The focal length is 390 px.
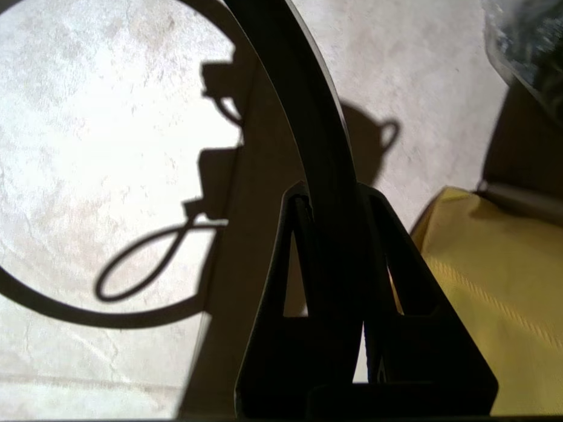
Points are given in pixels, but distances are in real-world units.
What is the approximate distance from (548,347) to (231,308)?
234 mm

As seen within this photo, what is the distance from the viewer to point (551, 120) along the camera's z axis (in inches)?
13.23

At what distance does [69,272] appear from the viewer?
12.19 inches

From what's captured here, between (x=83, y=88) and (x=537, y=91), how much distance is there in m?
0.35

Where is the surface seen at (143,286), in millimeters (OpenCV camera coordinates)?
(-112, 62, 322)

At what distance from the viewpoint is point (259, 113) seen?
0.988ft

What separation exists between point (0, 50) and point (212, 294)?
227mm

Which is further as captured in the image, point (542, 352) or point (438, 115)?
point (438, 115)

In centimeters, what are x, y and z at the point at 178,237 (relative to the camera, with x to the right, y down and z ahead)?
(-8.2, 2.1, 31.6)

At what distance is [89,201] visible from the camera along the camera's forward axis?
29.8cm

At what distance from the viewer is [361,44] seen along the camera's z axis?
0.30 m

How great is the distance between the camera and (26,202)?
0.29 metres

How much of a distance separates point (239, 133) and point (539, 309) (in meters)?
0.23

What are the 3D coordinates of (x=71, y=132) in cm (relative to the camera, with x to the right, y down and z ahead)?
(-14.9, -5.5, 28.3)

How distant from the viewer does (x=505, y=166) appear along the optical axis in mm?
347

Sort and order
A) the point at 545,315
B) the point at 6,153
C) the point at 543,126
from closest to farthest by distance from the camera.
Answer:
the point at 545,315 < the point at 6,153 < the point at 543,126

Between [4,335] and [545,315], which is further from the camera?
[4,335]

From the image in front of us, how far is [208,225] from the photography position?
1.041 feet

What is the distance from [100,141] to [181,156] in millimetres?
57

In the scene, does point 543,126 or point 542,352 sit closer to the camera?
point 542,352

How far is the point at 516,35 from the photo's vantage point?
0.959 ft

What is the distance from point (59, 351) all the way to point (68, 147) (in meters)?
0.17

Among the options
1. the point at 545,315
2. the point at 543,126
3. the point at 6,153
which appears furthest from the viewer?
the point at 543,126
